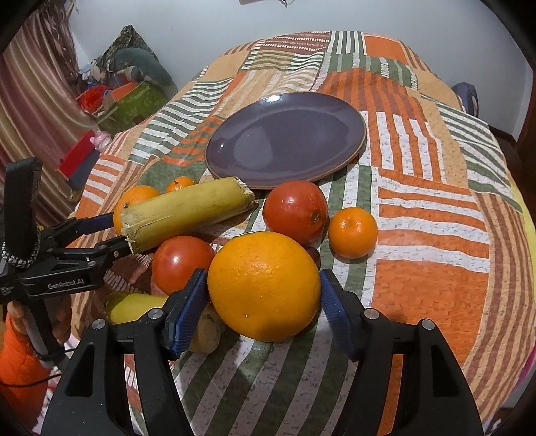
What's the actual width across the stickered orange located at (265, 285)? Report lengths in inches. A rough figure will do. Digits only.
2
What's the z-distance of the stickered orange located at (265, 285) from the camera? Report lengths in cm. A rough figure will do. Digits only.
9
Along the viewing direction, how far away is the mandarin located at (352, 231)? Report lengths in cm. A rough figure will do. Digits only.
12
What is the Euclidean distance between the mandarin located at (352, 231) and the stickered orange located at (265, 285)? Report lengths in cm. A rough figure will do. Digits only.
7
